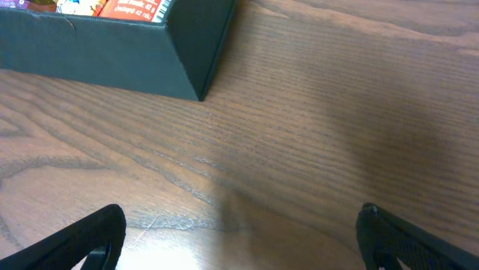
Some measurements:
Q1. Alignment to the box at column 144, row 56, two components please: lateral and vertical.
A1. left by 2.3in, then up by 2.0in

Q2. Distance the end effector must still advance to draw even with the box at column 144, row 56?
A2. 3.4in

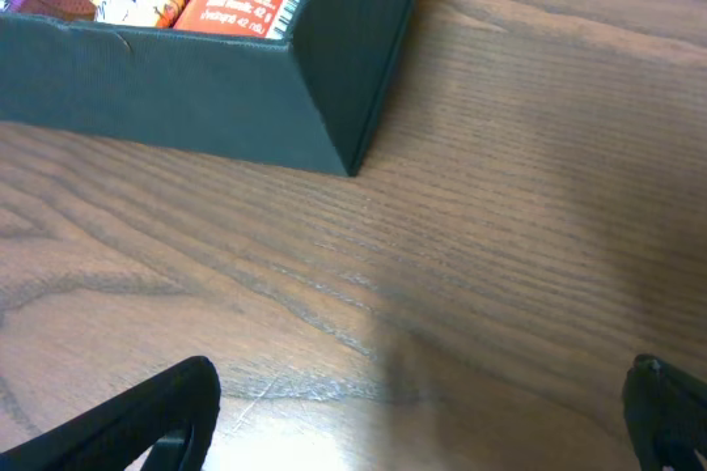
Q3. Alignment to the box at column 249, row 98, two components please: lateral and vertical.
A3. left by 2.4in, then up by 2.0in

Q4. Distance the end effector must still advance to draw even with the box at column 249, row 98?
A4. 3.5in

